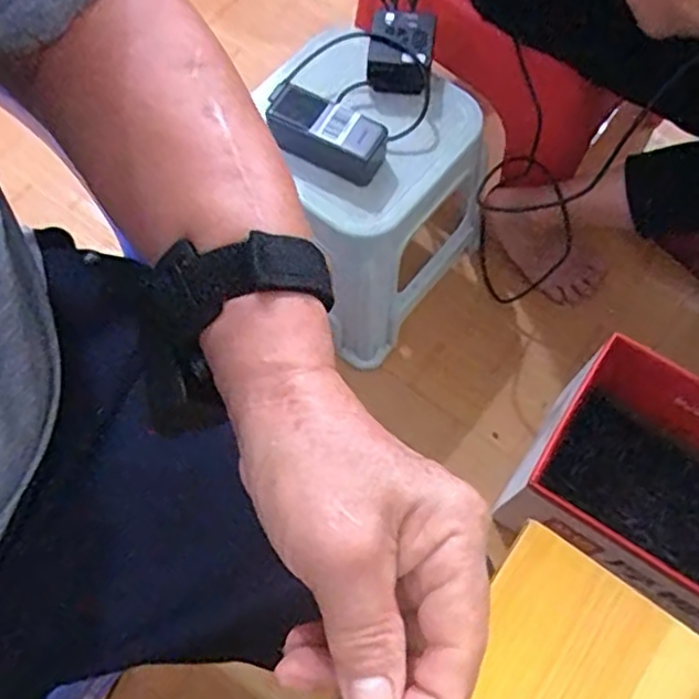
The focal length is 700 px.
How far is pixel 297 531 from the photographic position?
0.740ft

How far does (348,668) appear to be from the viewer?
0.733 feet

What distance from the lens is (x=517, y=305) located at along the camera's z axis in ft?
3.519

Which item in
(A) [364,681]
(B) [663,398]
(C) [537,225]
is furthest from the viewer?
(C) [537,225]

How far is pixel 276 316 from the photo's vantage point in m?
0.261

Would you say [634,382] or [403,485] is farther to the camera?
[634,382]

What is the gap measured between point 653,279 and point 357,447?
3.154ft

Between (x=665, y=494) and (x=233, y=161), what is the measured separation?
78.2 cm

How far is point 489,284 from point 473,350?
0.105 meters

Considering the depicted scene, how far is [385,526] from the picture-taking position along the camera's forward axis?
0.749ft

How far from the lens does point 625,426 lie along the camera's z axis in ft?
2.914

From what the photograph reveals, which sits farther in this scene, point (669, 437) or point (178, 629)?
point (669, 437)

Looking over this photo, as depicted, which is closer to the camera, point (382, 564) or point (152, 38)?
point (382, 564)

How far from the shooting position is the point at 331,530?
22.1 centimetres

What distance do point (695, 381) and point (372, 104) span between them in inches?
19.89

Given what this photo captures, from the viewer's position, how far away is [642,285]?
107.5cm

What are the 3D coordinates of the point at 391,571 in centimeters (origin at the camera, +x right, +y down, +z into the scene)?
(1.4, 7.3, 22.9)

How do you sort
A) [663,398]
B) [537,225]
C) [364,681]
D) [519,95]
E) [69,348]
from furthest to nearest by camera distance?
[537,225], [519,95], [663,398], [69,348], [364,681]

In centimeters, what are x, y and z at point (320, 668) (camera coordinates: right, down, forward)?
(-1.0, 11.1, 24.1)

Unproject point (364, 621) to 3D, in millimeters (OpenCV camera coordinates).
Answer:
(5, 87, 222)

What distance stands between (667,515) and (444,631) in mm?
754

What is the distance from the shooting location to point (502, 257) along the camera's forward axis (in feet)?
3.491

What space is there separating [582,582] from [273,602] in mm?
179
